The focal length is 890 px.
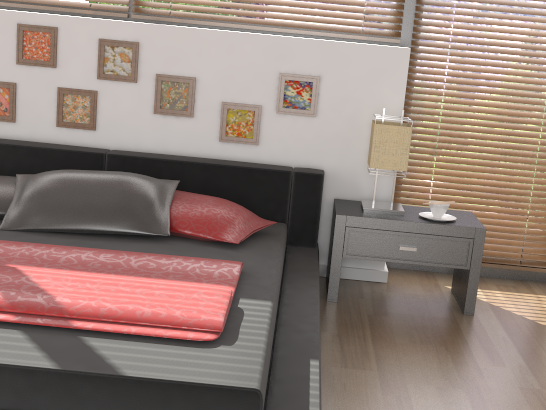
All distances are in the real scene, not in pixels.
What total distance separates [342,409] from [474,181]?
2.14 meters

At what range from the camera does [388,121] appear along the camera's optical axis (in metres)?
4.45

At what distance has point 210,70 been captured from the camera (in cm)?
445

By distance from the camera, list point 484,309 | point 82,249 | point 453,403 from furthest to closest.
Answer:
point 484,309
point 82,249
point 453,403

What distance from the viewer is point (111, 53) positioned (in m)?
4.45

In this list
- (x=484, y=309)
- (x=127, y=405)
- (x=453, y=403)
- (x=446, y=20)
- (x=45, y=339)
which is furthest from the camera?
(x=446, y=20)

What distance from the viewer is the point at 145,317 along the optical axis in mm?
2683

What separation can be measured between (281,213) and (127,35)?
3.83 ft

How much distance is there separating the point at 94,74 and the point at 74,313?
2072 millimetres

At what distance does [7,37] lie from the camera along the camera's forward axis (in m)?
4.47

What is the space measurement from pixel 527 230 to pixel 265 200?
1.50 m

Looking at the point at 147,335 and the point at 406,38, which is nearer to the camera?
the point at 147,335

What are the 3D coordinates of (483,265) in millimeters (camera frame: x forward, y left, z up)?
(4837, -1155, -332)

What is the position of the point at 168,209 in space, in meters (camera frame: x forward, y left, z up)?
(3.90, 0.46, -0.02)

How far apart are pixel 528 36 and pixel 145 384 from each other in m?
3.19

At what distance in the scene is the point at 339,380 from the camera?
324 cm

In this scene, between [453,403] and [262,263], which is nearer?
[453,403]

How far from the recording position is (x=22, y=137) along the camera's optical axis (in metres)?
4.56

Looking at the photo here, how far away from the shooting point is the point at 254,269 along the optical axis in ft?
11.4

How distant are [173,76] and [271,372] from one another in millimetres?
2105

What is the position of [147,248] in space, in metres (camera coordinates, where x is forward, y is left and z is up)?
(3.65, 0.52, -0.18)

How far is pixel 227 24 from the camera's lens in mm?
4658

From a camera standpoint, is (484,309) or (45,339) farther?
(484,309)
